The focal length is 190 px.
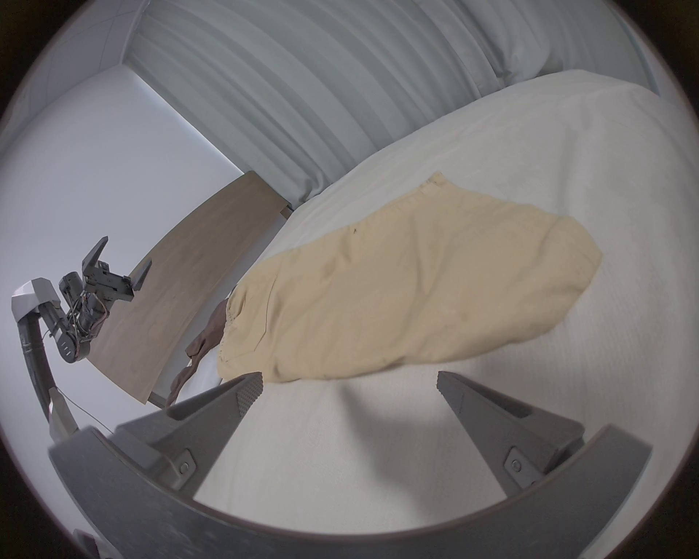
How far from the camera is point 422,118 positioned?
72.2 cm

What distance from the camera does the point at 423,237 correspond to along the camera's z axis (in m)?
0.172

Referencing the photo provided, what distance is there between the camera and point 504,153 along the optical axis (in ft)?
0.605

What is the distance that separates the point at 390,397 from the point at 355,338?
4.8 cm

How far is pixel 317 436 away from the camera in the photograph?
121 mm

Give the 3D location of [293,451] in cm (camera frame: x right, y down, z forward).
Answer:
(-4.6, 14.3, 12.1)

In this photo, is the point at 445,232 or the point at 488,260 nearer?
the point at 488,260

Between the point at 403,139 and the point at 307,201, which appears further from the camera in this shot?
the point at 307,201

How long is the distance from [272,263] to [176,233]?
963 mm

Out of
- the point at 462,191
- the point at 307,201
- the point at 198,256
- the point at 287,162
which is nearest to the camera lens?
the point at 462,191

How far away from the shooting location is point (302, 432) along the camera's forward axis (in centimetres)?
13.1

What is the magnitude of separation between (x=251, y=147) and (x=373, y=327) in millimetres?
1452

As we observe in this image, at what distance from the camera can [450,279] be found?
0.101 meters

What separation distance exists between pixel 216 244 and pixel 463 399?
3.968 ft

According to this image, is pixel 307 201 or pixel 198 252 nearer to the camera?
pixel 198 252

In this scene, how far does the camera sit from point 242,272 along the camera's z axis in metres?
1.012

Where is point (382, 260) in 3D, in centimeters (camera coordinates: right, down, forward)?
(3.4, -2.1, 19.0)

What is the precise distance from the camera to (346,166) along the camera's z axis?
1.065m

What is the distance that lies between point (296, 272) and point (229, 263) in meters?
0.940

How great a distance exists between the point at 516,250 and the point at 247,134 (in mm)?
1493

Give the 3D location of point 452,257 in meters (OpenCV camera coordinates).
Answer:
(0.070, -0.015, 0.117)

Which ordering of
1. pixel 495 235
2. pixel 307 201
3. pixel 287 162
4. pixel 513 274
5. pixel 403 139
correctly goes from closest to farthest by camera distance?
pixel 513 274 < pixel 495 235 < pixel 403 139 < pixel 287 162 < pixel 307 201

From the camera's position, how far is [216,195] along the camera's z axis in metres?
0.984
